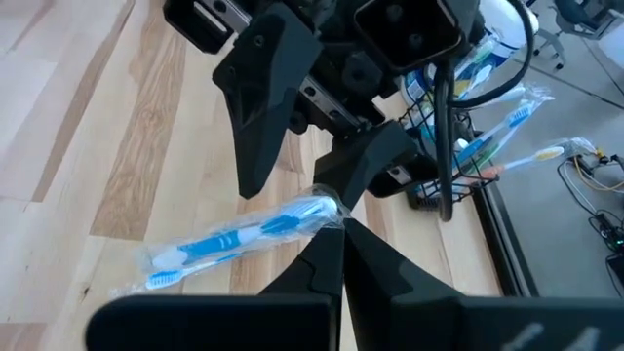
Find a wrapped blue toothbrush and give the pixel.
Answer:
(234, 237)

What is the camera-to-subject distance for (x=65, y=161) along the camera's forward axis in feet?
1.028

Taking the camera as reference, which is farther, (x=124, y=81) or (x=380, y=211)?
(x=380, y=211)

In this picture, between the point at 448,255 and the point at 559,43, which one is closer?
the point at 448,255

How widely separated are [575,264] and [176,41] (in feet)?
8.826

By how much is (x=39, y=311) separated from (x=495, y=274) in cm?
55.3

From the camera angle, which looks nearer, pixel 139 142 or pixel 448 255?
pixel 139 142

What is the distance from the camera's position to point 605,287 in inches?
83.34

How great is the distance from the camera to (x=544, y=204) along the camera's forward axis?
7.661 feet

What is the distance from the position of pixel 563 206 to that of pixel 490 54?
8.523 ft

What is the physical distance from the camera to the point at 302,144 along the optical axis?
17.81 inches

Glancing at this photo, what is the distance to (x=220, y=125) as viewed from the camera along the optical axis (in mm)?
412

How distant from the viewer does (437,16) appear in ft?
0.489

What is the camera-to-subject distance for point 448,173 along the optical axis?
0.199m

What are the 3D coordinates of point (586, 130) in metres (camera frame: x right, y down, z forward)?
(2.966, -0.499, 3.384)

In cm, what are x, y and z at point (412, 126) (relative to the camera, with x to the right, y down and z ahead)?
(15.8, -7.8, 49.4)

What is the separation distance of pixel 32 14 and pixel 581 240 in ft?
10.043

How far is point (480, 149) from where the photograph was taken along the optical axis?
420mm
